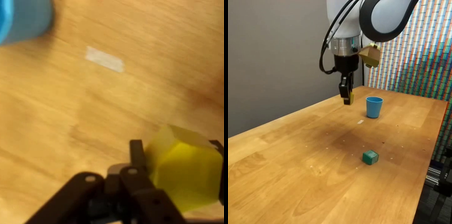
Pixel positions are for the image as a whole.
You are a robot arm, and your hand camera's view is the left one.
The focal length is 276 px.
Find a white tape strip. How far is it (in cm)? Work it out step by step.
Pixel: (104, 59)
Opposite edges: (85, 52), (123, 67)
Span in pixels = √((123 − 85)² + (67 − 52)²) = 41 px
Real span ≈ 4.3 cm
Distance = focal length × real span / span in pixels = 276 × 4.3 / 41 = 28.9 cm
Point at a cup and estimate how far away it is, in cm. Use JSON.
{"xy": [31, 17], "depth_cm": 25.1}
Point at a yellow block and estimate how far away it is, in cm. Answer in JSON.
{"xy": [191, 173], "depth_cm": 14.0}
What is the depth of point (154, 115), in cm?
28.9
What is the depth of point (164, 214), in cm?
9.1
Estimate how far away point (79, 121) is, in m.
0.316
